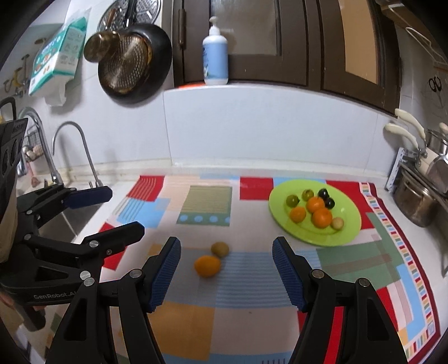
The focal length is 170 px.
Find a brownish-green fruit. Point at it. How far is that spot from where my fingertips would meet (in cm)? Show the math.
Where the fingertips would meet: at (227, 240), depth ≈ 12.9 cm
Brownish-green fruit: at (220, 249), depth ≈ 25.2 cm
Ahead = object depth - fingertip depth = 25.2 - 12.9 = 12.3 cm
Right of the fingertips ≈ -1.1 cm
Down from the fingertips ≈ 4.9 cm
Total distance = sqrt(ahead^2 + right^2 + down^2) = sqrt(12.3^2 + (-1.1)^2 + 4.9^2) = 13.3 cm
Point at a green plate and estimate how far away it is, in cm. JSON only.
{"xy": [349, 224], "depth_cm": 28.6}
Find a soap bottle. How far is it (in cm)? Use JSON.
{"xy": [214, 60], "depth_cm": 30.1}
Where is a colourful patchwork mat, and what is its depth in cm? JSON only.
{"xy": [195, 202], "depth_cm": 38.3}
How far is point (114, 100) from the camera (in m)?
0.35
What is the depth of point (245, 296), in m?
0.20
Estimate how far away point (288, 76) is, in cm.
35.2
